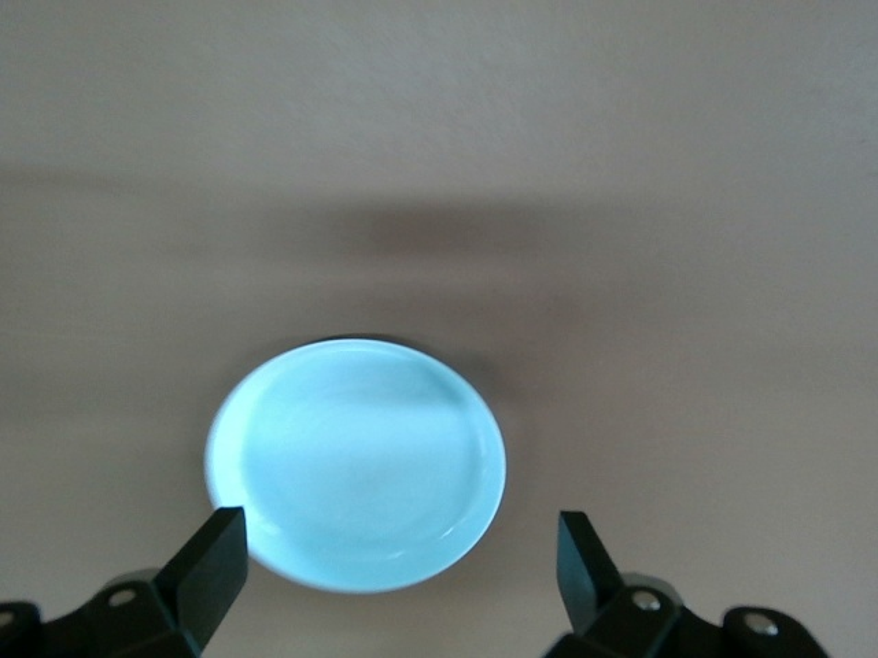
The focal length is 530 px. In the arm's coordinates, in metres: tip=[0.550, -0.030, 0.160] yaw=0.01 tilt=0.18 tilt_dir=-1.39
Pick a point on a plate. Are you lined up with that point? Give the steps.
Plate: at (358, 451)
Where the gripper would land: (413, 350)
Offset right in the picture ≈ -0.038 m
Offset up in the picture ≈ -0.071 m
Picture right, in the arm's axes = (cos(yaw), sin(yaw)) = (cos(0.01), sin(0.01)) = (1.000, 0.010)
Picture up, in the arm's axes = (-sin(yaw), cos(yaw)) = (-0.010, 1.000)
Move = offset right × picture right + offset up × picture up = -0.038 × (1.000, 0.010) + (-0.071) × (-0.010, 1.000) = (-0.037, -0.071) m
New position = tip + move = (0.550, -0.030) + (-0.037, -0.071) = (0.513, -0.101) m
Length of the move = √((-0.037)² + (-0.071)²) = 0.080 m
Lined up (within 0.02 m)? 0.080 ≥ 0.02, so no
